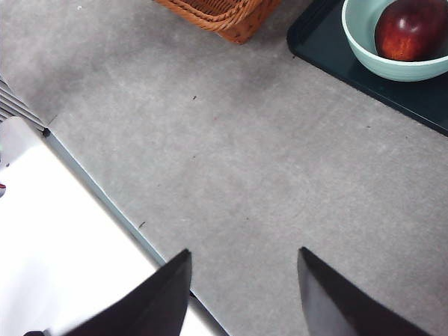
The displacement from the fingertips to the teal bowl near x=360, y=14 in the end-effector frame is 111 millimeters to the right, 101 millimeters up and 252 millimeters forward.
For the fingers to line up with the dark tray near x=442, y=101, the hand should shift 178 millimeters to the right.
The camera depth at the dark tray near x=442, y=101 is 304 millimeters.
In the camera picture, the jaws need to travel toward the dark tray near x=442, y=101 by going up.
